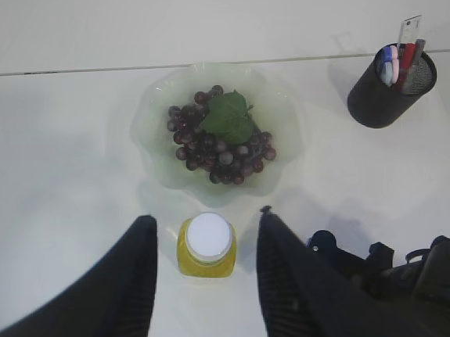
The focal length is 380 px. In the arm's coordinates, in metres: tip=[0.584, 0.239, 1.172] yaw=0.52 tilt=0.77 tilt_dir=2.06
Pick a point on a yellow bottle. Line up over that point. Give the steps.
Yellow bottle: pixel (207, 239)
Where the gripper would land: (191, 292)
Gap right in the image ≈ 0.010 m
Gap up in the image ≈ 0.034 m
Image right, in the arm's axes = (cos(yaw), sin(yaw)) = (cos(0.52), sin(0.52)) = (0.868, 0.497)
Image up, in the arm's axes = (-sin(yaw), cos(yaw)) = (-0.497, 0.868)
Move = gap right * image right + gap up * image up = 0.010 * (0.868, 0.497) + 0.034 * (-0.497, 0.868) = (-0.008, 0.034) m
Target = tip + move = (0.584, 0.239) + (-0.008, 0.034) = (0.576, 0.273) m
Length of the move = sqrt((-0.008)^2 + 0.034^2) = 0.035 m
Lined up to begin with (within 0.02 m)? 0.035 >= 0.02, so no
